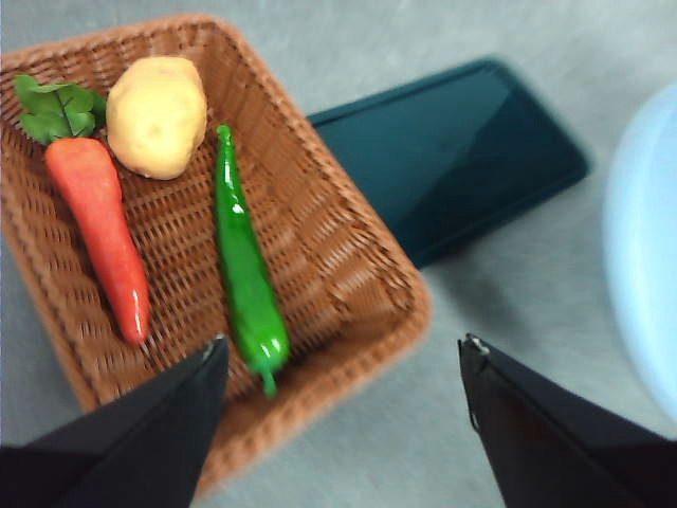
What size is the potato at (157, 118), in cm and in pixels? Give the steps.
Actual size ≈ 8.4 cm
Edge pixels: (157, 56), (157, 178)
Size in the image = 178 − 56 = 122 px
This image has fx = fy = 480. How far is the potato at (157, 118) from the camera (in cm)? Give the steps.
Depth = focal length × actual size / size in the image = 480 × 8.4 / 122 = 33.0 cm
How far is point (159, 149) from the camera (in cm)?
31.4
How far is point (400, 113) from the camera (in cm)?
44.8
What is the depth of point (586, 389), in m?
0.365
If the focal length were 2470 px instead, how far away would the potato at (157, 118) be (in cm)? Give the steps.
Depth = focal length × actual size / size in the image = 2470 × 8.4 / 122 = 170.1 cm
